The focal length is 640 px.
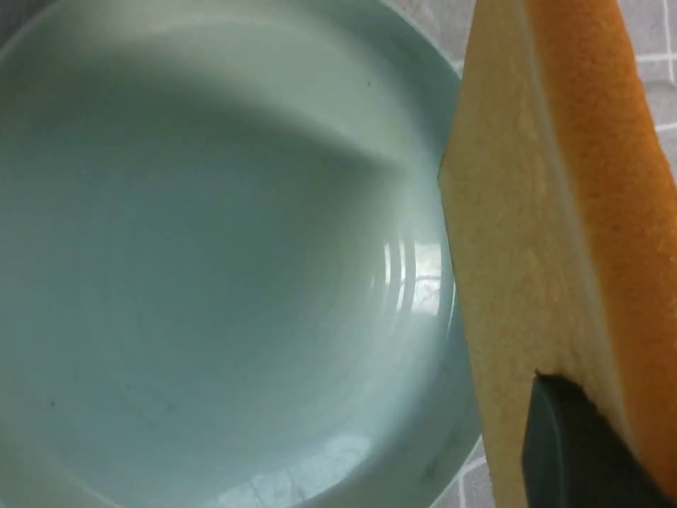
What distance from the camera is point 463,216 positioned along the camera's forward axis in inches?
7.10

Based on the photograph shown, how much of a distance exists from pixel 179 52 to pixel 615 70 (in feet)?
0.377

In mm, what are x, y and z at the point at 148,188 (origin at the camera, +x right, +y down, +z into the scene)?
(-51, -17, 173)

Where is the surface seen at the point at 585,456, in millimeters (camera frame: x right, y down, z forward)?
(35, 28, 88)

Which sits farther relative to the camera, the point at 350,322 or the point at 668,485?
the point at 350,322

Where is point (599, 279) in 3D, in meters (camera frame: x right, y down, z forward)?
(0.037, 0.004, 0.089)

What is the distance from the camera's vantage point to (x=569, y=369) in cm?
10.4

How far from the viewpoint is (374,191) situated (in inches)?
8.39

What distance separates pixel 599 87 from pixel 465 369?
143 mm

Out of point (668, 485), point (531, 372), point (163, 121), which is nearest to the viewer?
point (668, 485)

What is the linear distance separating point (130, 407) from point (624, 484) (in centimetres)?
12.8

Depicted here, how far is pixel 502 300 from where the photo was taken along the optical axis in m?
0.147

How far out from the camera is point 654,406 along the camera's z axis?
0.271 feet

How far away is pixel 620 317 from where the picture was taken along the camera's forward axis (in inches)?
3.41

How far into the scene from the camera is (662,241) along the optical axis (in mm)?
89

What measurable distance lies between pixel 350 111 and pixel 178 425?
0.108 m

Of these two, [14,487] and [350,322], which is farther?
[350,322]

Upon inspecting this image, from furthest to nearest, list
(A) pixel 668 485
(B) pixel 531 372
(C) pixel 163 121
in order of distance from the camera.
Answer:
(C) pixel 163 121 > (B) pixel 531 372 > (A) pixel 668 485

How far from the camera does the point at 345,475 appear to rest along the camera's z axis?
20.9 centimetres

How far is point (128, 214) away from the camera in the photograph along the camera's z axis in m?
0.170

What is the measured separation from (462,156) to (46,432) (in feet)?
0.415

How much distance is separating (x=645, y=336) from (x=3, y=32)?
14.6 cm
